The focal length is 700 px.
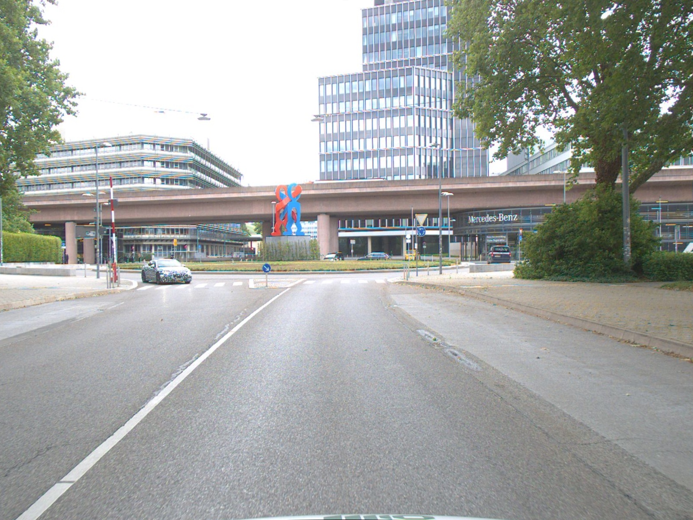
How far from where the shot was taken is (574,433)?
20.6 ft

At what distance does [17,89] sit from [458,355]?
69.6ft

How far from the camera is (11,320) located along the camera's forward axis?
748 inches

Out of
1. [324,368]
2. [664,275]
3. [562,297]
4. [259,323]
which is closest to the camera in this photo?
[324,368]

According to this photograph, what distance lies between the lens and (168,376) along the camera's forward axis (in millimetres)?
8905

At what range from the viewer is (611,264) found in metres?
31.5

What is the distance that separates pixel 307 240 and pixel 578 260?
39593 mm

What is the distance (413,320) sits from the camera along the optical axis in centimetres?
1715

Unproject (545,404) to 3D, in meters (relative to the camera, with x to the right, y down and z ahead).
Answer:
(2.13, 1.47, 7.51)

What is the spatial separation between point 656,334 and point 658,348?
16.9 inches

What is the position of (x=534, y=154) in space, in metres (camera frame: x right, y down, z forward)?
(10.44, -5.57, 38.96)

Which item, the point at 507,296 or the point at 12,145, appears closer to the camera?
the point at 507,296

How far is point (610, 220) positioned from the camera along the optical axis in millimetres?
32032

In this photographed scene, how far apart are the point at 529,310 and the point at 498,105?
19.5 m

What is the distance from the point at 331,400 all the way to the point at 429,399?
3.51 ft

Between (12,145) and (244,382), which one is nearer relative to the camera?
(244,382)

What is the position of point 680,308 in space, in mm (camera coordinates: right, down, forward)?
(7469, 1029, 15706)

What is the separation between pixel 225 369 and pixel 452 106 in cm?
2845

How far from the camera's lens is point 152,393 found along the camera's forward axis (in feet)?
25.8

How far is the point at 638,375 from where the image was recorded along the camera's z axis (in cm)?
888

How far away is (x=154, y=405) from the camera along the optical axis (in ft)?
23.7

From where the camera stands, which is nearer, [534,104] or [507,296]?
[507,296]

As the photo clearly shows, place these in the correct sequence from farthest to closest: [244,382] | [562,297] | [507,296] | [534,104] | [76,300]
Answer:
[534,104] > [76,300] > [507,296] > [562,297] > [244,382]
